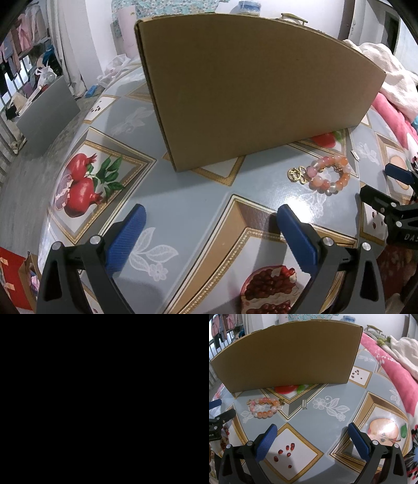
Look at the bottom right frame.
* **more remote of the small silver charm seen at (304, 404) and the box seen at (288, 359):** the small silver charm
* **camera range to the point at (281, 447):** 10 centimetres
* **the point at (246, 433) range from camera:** 10 centimetres
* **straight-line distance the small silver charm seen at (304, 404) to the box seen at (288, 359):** 7 centimetres
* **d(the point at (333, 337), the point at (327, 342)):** 1 centimetre
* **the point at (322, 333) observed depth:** 8 centimetres
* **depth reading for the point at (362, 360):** 21 centimetres
